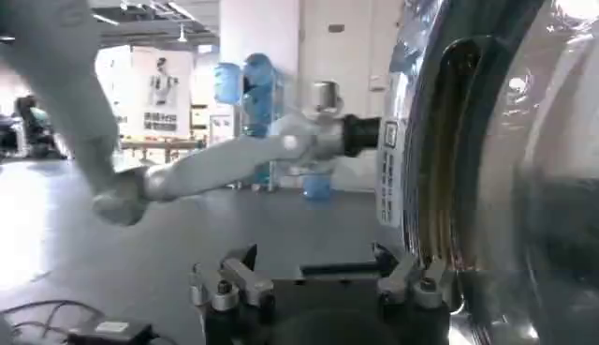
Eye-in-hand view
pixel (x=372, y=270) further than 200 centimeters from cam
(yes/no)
No
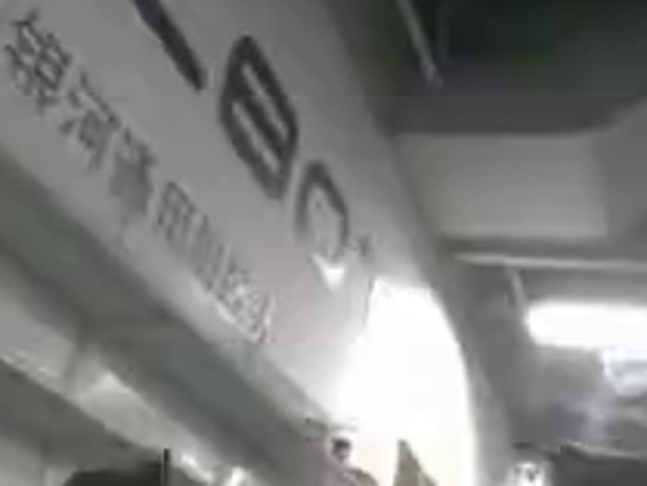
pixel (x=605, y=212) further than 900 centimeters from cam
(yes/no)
No
